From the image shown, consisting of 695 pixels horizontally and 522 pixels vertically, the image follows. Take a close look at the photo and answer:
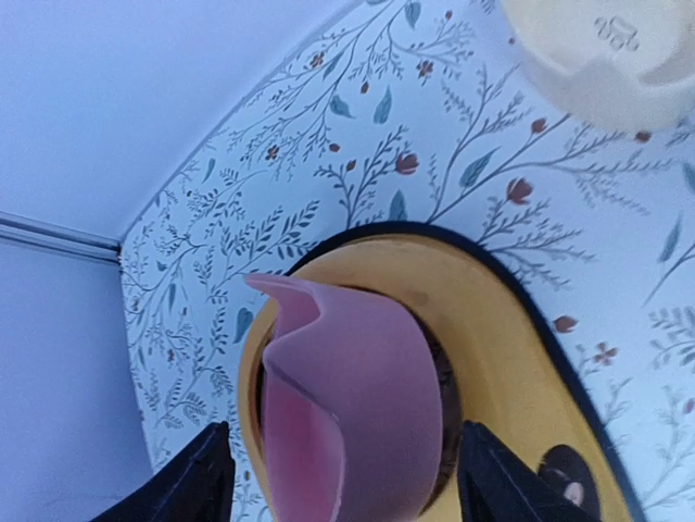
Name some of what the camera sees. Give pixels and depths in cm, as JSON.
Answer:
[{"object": "crumpled pink bowl", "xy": [348, 402], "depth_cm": 11.1}]

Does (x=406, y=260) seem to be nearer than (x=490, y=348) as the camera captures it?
No

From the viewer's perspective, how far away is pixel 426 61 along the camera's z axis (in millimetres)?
232

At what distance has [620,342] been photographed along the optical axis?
0.464 feet

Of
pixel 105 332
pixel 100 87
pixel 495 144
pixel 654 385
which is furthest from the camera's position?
pixel 105 332

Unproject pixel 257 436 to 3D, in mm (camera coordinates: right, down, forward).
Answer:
(-50, 105, 194)

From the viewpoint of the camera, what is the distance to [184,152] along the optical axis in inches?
15.51

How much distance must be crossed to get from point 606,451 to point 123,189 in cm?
53.3

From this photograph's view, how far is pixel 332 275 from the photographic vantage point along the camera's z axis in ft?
0.62

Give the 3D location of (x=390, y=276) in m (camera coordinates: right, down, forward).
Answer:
(0.022, 0.010, 0.175)

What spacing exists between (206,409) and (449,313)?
243 millimetres

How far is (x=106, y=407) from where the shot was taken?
392 mm

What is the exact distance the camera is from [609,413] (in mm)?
137

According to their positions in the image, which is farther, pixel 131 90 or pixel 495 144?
pixel 131 90

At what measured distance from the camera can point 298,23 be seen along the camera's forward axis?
30.7 cm

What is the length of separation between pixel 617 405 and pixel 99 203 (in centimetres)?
55.9

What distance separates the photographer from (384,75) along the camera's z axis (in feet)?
0.82

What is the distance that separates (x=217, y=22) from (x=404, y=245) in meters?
0.27
